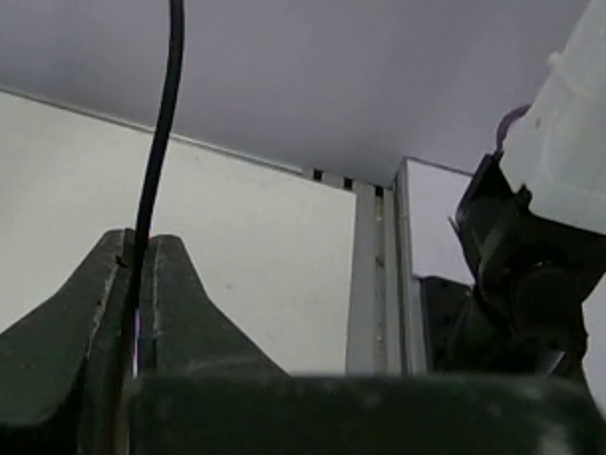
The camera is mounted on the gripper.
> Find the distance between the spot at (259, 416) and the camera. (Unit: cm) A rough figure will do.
Approximately 3cm.
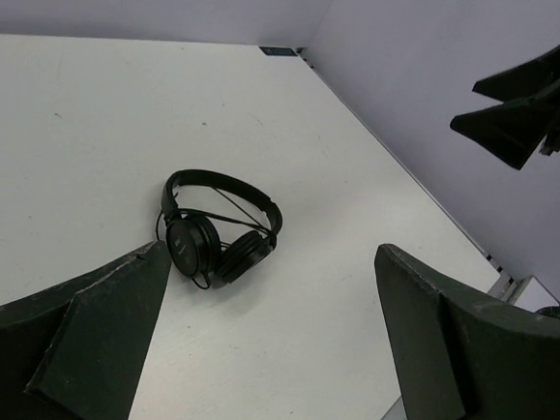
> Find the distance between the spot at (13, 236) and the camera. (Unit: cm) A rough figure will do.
Approximately 38cm.
